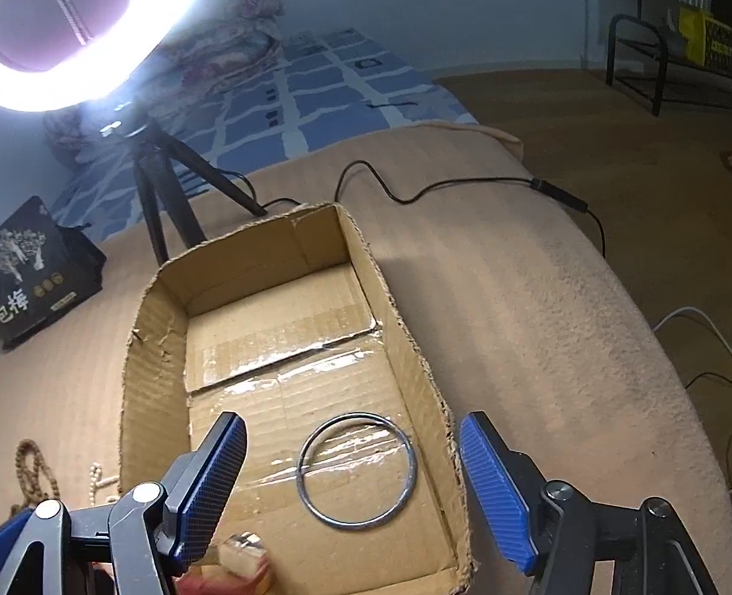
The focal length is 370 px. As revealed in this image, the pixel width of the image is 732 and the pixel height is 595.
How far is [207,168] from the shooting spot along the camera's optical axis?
0.31m

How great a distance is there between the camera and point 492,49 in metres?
1.30

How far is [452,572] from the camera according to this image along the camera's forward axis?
14.3 centimetres

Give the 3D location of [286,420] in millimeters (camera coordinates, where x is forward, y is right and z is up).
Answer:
(225, -51, -79)

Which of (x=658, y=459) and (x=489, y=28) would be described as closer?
(x=658, y=459)

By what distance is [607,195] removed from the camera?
2.545 feet

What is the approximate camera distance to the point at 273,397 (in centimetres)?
23.7

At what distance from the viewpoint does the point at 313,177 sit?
404 mm

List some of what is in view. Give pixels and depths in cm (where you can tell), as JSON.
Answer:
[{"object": "ring light", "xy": [78, 9]}, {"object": "open cardboard box", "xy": [144, 353], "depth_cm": 22.7}, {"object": "metal bangle", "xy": [356, 480]}, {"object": "red-strapped watch", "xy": [234, 574], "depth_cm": 14.7}, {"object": "cable", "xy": [458, 182]}]

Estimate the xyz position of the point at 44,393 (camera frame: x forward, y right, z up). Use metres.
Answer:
(0.290, -0.361, -0.102)

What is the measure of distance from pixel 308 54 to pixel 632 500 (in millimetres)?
1183

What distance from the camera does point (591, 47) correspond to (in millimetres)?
1268

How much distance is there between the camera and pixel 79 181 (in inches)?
29.43

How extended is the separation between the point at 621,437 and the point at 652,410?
3.3 cm

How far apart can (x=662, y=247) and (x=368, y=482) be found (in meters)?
0.85

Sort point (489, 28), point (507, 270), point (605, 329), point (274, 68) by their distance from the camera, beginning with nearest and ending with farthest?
point (605, 329), point (507, 270), point (274, 68), point (489, 28)

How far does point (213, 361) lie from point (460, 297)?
19.2 cm

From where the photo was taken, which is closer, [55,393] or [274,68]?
[55,393]
